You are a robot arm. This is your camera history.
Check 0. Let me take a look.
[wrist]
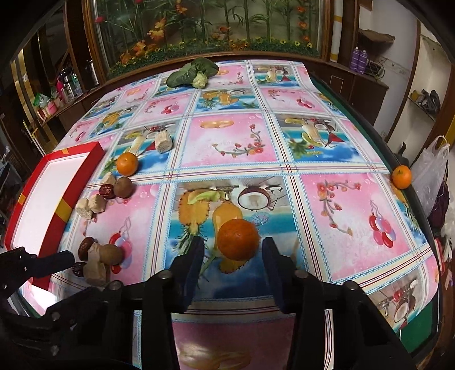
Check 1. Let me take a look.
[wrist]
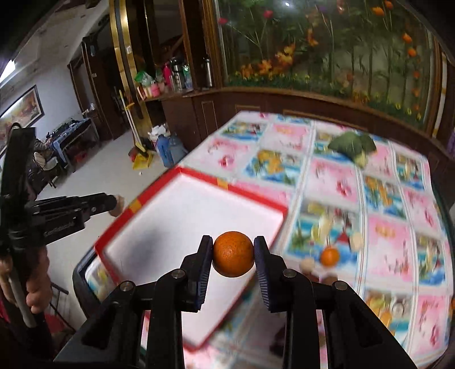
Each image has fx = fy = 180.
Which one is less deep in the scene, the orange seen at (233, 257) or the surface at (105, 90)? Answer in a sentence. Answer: That's the orange seen at (233, 257).
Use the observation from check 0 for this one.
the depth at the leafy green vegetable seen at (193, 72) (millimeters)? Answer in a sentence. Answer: I'd say 356mm.
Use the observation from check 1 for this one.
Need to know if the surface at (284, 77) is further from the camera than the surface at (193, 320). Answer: yes
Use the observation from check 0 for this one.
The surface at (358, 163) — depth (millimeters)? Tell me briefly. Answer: 205mm.
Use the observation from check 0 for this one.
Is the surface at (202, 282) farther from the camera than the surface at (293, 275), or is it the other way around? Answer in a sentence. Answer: My answer is the surface at (202, 282).
